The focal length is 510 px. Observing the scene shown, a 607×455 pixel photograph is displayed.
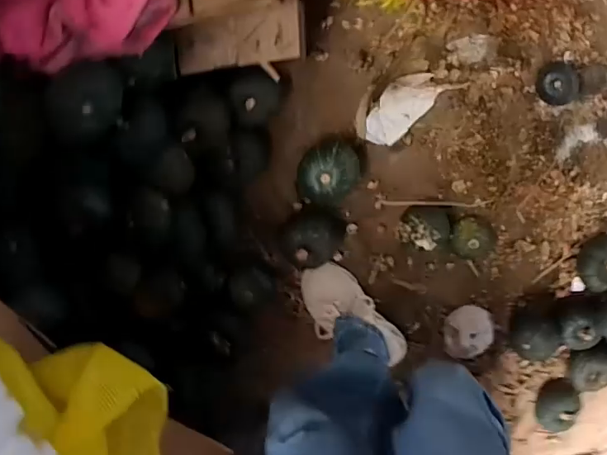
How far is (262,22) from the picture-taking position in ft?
2.278

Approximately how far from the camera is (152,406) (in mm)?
580

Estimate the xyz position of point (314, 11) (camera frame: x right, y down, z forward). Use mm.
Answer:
(-3, -357, 798)

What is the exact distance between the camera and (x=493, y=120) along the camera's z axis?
2.662 ft

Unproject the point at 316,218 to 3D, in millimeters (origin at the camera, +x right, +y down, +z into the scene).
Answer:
(21, -15, 859)

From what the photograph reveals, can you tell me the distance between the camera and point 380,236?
888 millimetres

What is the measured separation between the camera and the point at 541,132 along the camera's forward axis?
80.6 cm

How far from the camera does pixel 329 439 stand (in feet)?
1.749

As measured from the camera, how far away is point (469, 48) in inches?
31.07

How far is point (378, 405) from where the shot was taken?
615 millimetres

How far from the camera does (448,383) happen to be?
20.55 inches
